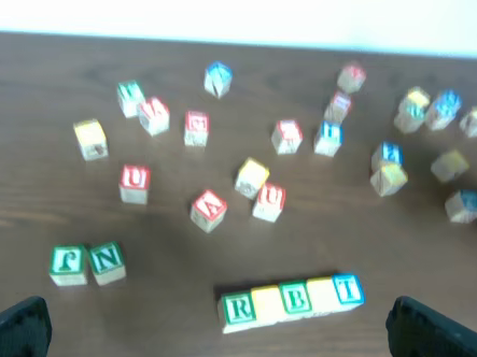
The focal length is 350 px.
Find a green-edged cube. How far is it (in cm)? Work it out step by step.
Location: (236, 310)
Opposite edges: (233, 294), (240, 330)
Size in the image = sqrt((240 - 233)**2 + (330 - 294)**2) = 37 px
Physical size ~ 3.4 cm
Distance = focal length * physical size / size in the image = 350 * 3.4 / 37 = 32.2 cm
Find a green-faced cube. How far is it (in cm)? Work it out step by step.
Location: (68, 274)
Opposite edges: (68, 246), (68, 285)
Size in the image = 285 - 246 = 39 px
Physical size ~ 3.8 cm
Distance = focal length * physical size / size in the image = 350 * 3.8 / 39 = 34.1 cm
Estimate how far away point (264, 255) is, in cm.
40.7
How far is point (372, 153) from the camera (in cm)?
52.6
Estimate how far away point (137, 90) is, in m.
0.478
